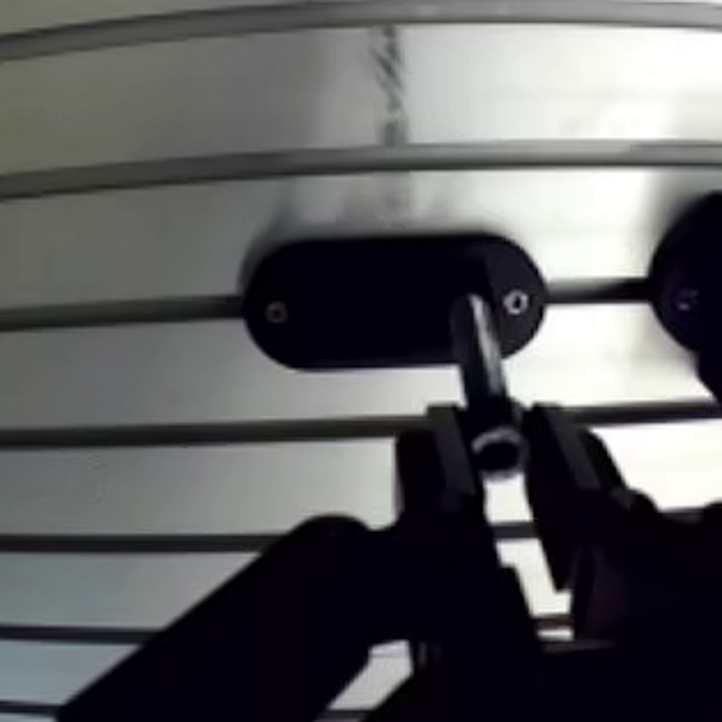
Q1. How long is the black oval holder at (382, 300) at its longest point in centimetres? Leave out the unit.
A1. 10.6

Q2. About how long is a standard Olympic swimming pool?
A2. 50 metres

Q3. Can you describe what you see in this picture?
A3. My dark gripper jaws are near a short metallic cylindrical piece by a black oval plate with two screws, on a pale grooved surface, with part of another black piece at the right edge.

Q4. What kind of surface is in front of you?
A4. It is a pale, metallic-looking surface with long dark parallel grooves.

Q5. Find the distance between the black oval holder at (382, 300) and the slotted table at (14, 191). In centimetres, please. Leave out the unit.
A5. 13.9

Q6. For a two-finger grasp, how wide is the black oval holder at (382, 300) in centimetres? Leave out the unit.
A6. 4.4

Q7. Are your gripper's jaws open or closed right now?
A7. My gripper's jaws are open, with a gap between them.

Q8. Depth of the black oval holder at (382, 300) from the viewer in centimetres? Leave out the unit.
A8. 29.5

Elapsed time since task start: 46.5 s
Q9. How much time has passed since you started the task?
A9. 46.5 seconds

